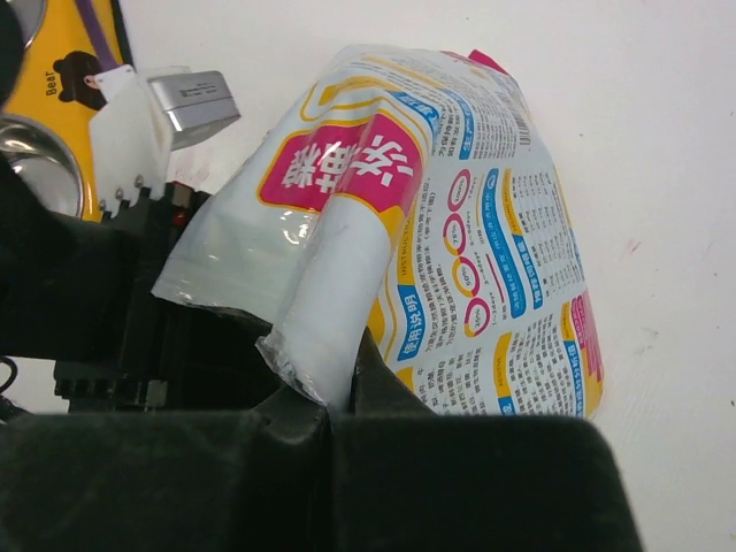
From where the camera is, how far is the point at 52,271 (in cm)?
15.4

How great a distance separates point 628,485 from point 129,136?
1.452 ft

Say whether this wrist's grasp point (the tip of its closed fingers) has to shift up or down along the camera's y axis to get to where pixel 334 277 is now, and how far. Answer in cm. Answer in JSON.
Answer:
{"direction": "up", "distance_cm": 2.0}

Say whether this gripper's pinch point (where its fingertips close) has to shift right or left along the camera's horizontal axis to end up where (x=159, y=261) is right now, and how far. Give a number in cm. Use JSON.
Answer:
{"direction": "left", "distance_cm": 7.7}

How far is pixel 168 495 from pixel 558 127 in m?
0.443

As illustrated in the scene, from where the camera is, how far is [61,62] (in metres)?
0.362

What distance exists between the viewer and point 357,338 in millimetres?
112

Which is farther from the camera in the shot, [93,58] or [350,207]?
[93,58]

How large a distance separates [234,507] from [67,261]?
15.8 cm

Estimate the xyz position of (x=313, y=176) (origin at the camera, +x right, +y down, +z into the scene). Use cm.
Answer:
(-1.8, -3.2, 14.0)

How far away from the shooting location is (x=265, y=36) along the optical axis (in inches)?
16.17

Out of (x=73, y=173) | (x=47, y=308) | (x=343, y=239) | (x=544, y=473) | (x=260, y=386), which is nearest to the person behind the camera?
(x=544, y=473)

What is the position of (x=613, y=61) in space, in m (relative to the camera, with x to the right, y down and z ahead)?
(0.223, -0.200, 0.411)

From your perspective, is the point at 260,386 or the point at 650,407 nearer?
the point at 260,386

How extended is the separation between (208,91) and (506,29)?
0.318m

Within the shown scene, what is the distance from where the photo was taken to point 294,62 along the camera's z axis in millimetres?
408

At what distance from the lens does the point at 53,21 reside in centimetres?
36.6

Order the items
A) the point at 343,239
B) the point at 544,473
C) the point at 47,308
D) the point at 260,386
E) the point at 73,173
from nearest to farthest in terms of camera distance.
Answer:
the point at 544,473 < the point at 343,239 < the point at 47,308 < the point at 260,386 < the point at 73,173

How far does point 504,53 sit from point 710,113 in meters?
0.195

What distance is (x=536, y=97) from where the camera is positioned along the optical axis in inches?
16.03

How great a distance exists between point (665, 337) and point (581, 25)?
0.293 m

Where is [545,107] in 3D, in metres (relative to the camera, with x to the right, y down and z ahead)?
(0.158, -0.155, 0.406)

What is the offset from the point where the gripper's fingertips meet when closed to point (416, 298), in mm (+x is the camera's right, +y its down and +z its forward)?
(25, -12, 35)

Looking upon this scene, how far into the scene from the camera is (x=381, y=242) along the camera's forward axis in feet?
0.406

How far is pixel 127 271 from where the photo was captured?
0.572 ft

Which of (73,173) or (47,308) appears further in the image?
(73,173)

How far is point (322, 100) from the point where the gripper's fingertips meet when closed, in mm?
87
